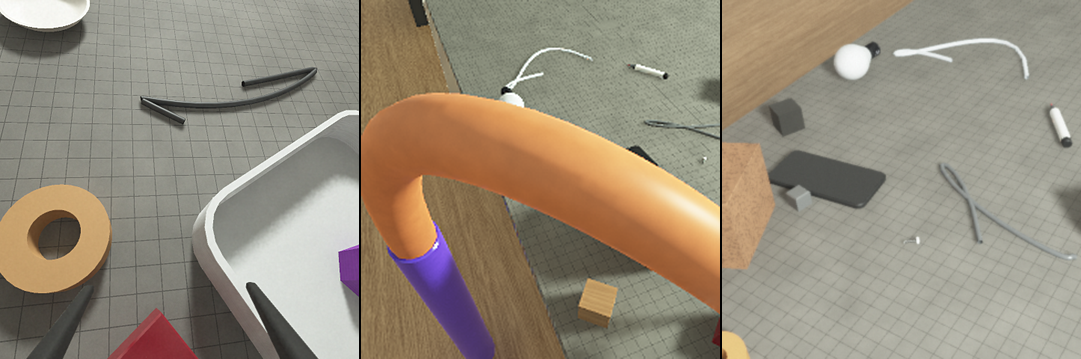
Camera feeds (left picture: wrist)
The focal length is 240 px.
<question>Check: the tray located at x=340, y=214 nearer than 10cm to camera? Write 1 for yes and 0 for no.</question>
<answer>0</answer>
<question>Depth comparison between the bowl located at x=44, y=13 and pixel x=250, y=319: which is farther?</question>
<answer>The bowl located at x=44, y=13</answer>
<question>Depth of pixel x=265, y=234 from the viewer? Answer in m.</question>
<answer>0.190m</answer>
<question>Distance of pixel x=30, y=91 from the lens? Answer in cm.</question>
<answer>21.3cm</answer>
